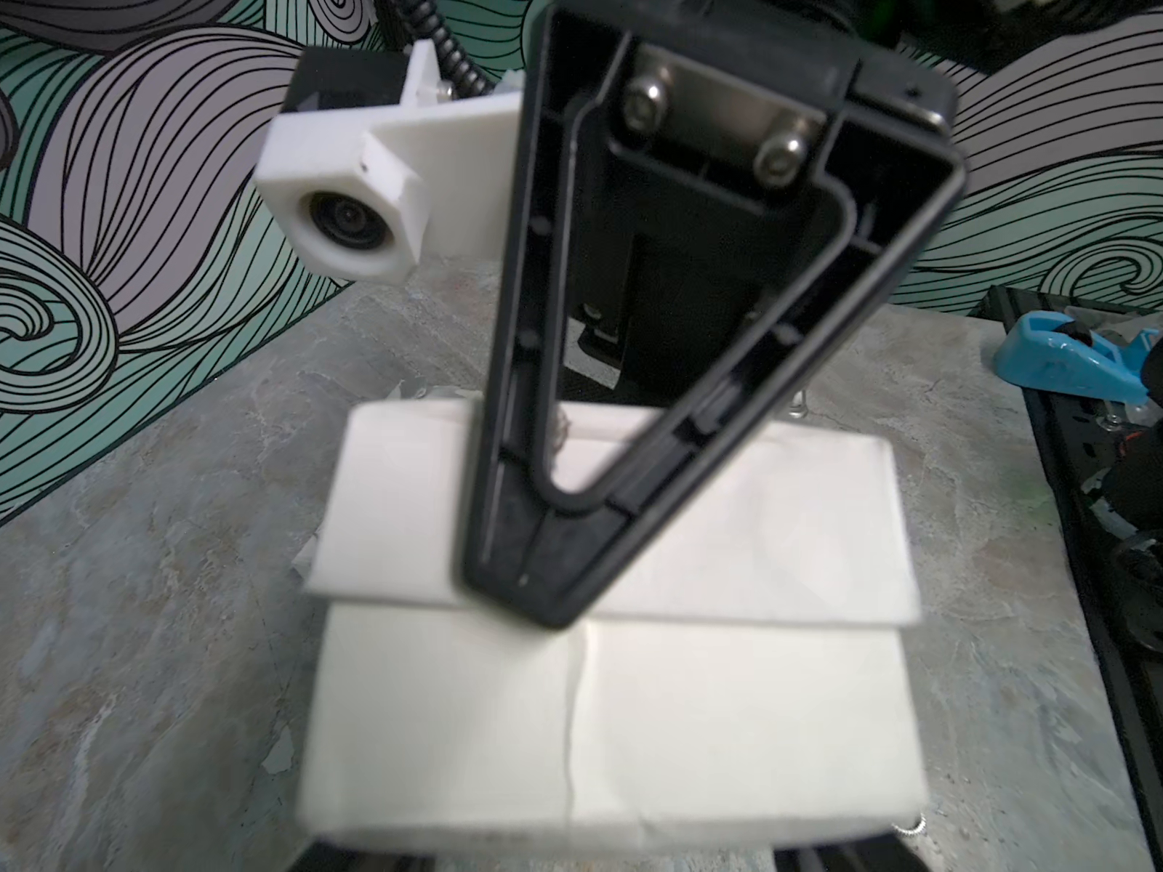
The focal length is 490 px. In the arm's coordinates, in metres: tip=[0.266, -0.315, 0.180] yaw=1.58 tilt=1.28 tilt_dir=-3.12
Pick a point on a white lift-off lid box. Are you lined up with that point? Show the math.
White lift-off lid box: pixel (709, 719)
Where the gripper would land if lowered vertically: (605, 721)
Offset right in the picture ≈ 0.014 m
Offset up in the picture ≈ -0.012 m
Picture right, in the arm's axes = (cos(yaw), sin(yaw)) = (cos(1.58), sin(1.58)) = (-0.009, 1.000)
Picture up, in the arm's axes = (-sin(yaw), cos(yaw)) = (-1.000, -0.009)
Move = offset right × picture right + offset up × picture up = 0.014 × (-0.009, 1.000) + (-0.012) × (-1.000, -0.009) = (0.012, 0.014) m
New position = tip + move = (0.266, -0.315) + (0.012, 0.014) = (0.278, -0.301) m
Distance to move = √(0.012² + 0.014²) = 0.018 m
Lined up (within 0.02 m)? 0.018 < 0.02, so yes
